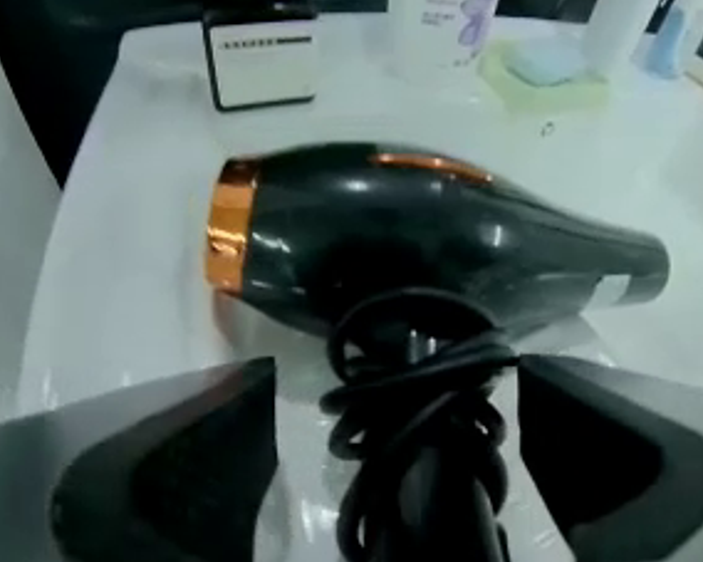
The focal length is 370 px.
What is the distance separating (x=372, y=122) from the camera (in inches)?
9.07

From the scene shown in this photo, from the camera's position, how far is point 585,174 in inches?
9.03

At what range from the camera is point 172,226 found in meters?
0.166

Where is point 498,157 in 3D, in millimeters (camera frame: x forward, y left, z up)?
(230, -100, 81)

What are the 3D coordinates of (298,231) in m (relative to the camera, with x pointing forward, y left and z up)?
(0.115, 0.016, 0.015)

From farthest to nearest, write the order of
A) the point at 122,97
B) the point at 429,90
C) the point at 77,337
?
the point at 429,90
the point at 122,97
the point at 77,337

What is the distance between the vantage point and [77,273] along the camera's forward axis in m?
0.141

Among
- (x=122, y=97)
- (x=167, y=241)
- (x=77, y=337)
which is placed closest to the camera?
(x=77, y=337)

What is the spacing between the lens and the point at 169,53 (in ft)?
0.750

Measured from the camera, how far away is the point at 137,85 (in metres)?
0.211

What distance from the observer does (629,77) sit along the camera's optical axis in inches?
12.19

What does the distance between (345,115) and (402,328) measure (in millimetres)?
164

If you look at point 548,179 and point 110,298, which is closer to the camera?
point 110,298

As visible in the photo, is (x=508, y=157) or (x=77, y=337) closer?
(x=77, y=337)

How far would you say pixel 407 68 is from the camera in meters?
0.242

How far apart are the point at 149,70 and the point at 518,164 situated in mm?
268

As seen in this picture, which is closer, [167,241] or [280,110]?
[167,241]

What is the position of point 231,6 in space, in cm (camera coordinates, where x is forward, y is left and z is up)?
(16.6, 7.2, 14.6)

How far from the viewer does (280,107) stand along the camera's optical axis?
225mm

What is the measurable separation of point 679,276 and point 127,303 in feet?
0.957

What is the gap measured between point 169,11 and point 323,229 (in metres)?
0.369

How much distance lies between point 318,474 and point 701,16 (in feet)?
1.799

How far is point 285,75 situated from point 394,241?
15.3 centimetres
